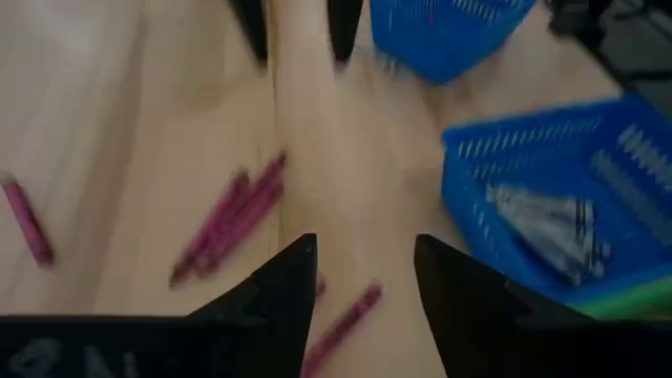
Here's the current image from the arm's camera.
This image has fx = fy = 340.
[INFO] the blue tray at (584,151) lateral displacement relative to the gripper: 18.0 centimeters right
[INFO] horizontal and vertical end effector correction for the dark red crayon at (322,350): 1.9 centimeters left, then 9.2 centimeters down
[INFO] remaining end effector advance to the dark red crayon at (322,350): 5.1 centimeters
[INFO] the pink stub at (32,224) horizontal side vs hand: left
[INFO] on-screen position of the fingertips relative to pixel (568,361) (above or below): above
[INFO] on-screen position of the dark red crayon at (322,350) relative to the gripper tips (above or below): below
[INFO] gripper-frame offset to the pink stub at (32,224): 21.1 centimeters left, then 4.0 centimeters down, then 10.3 centimeters forward
